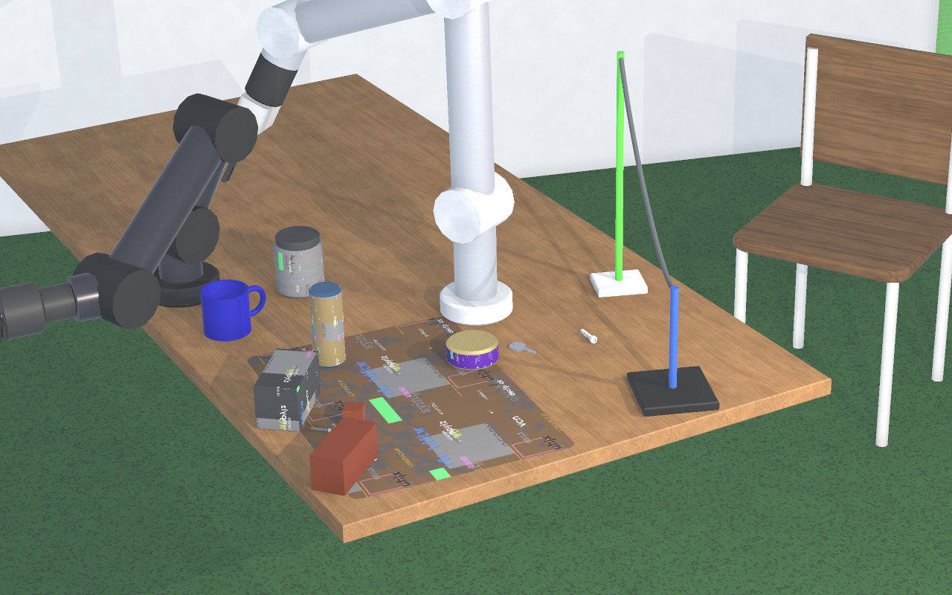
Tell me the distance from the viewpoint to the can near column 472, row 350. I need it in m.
3.31 m.
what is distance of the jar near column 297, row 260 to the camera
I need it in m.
3.54 m.
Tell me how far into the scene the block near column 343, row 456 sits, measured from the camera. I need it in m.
2.97 m.
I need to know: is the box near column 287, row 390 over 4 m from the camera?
No.
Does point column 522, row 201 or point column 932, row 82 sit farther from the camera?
Point column 932, row 82.
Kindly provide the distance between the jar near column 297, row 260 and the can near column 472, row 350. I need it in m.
0.41 m.
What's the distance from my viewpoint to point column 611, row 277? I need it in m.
3.60 m.
